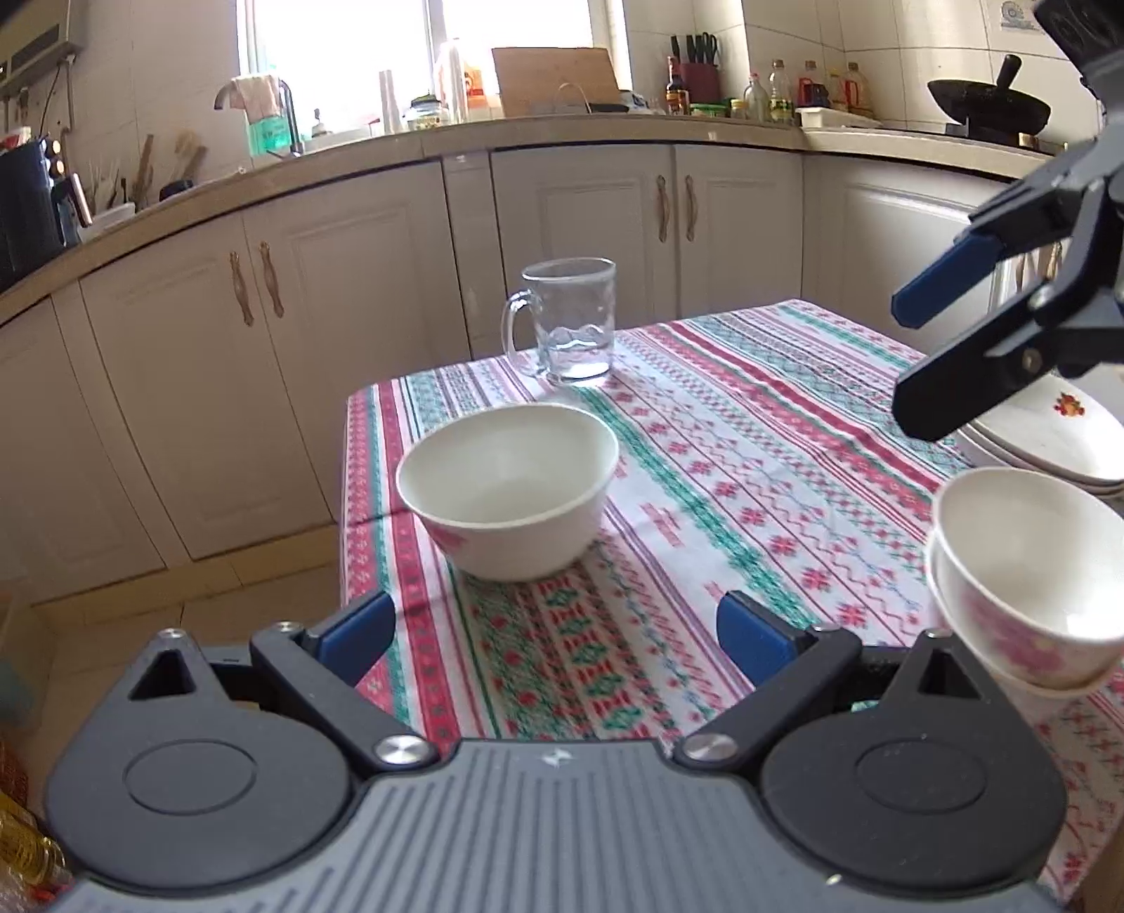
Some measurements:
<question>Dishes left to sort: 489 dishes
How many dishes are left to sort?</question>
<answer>489 dishes</answer>
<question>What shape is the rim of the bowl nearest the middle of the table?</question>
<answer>Round</answer>
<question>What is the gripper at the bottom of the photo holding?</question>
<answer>Nothing</answer>
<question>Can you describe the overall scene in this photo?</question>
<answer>A gripper with blue finger pads reaches over a table in a kitchen, with a second gripper coming in from the right. The table has a colourful cloth, bowls, a stack of plates and a clear glass mug. Behind it are pale cabinets and a counter with a sink, bottles, a cutting board and a black pan beneath a bright window.</answer>
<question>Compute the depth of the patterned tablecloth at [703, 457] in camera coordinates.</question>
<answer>The distance between the lens and the patterned tablecloth at [703, 457] is 0.335 m.</answer>
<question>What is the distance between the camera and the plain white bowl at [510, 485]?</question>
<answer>The camera is separated from the plain white bowl at [510, 485] by 0.299 m.</answer>
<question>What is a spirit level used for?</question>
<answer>A spirit level is used to check whether a surface is perfectly horizontal or vertical.</answer>
